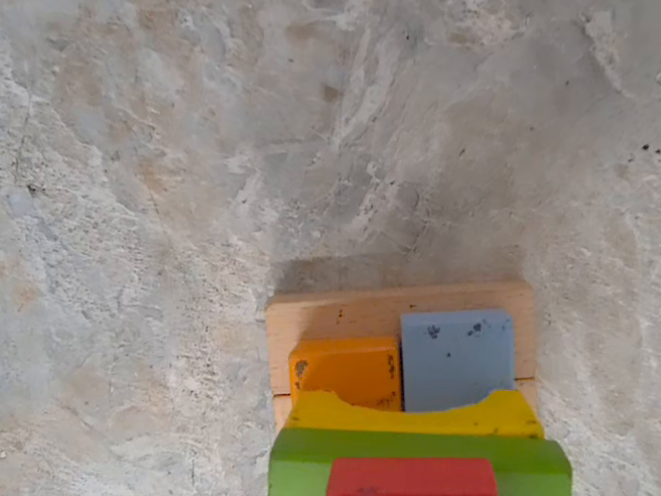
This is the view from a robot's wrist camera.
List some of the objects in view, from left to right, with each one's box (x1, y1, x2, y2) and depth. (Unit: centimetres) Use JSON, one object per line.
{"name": "wooden block", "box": [265, 281, 538, 396], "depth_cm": 18.9}
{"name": "yellow block", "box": [284, 389, 545, 441], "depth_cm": 15.7}
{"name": "orange block", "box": [289, 336, 402, 411], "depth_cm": 17.6}

